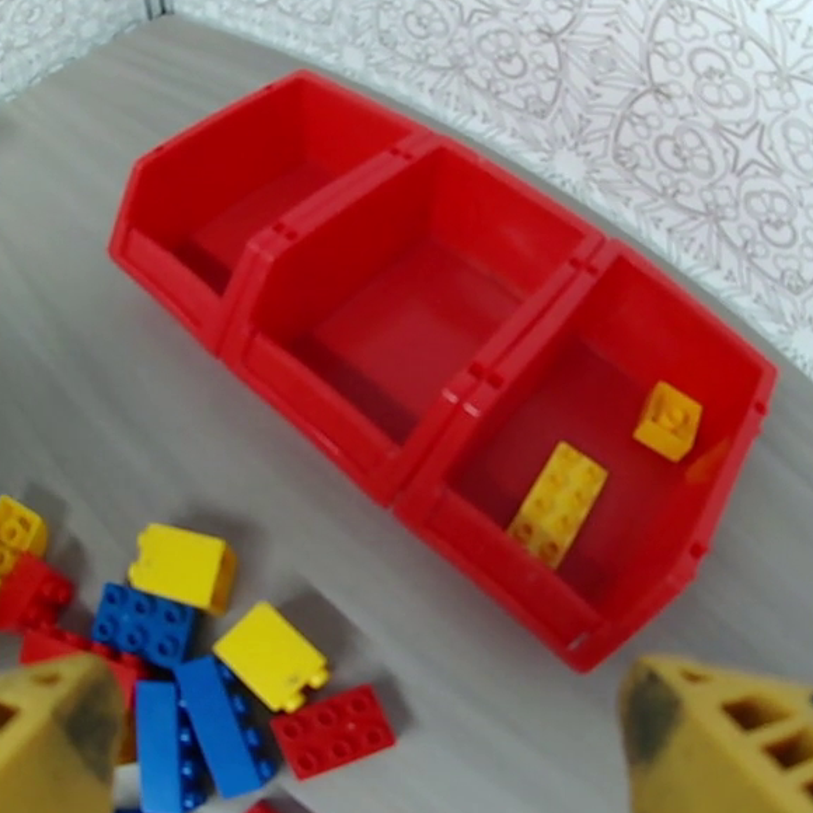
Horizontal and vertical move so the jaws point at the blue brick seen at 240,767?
left 5.9 centimetres; down 14.3 centimetres
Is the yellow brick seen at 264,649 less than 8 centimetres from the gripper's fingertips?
no
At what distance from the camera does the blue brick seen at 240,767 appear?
20.6 centimetres
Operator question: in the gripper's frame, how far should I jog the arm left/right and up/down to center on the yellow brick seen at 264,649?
left 5.0 centimetres; down 11.3 centimetres
